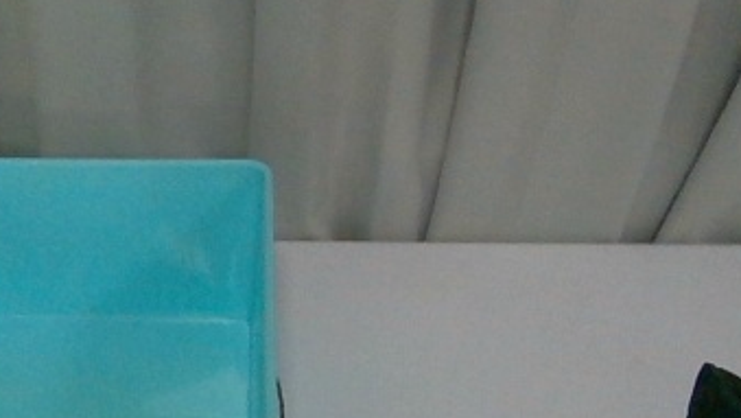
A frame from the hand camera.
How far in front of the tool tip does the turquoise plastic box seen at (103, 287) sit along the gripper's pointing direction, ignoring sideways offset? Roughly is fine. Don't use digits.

Thirty-three centimetres.

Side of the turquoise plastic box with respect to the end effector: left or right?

Left.

